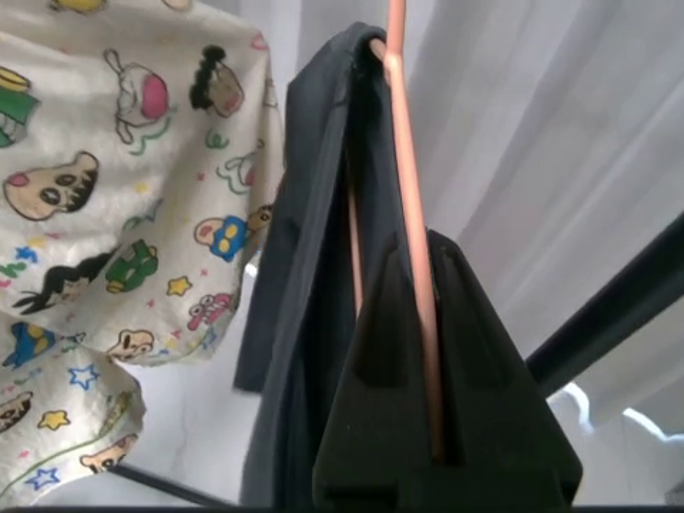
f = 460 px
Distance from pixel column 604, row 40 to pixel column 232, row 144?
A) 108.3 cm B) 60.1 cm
B) 60.1 cm
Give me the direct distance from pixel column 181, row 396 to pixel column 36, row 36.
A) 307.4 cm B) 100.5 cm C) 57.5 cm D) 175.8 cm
B) 100.5 cm
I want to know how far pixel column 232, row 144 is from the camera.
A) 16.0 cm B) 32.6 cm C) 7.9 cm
B) 32.6 cm
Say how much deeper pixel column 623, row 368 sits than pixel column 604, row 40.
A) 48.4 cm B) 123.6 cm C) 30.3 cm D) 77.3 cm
A) 48.4 cm
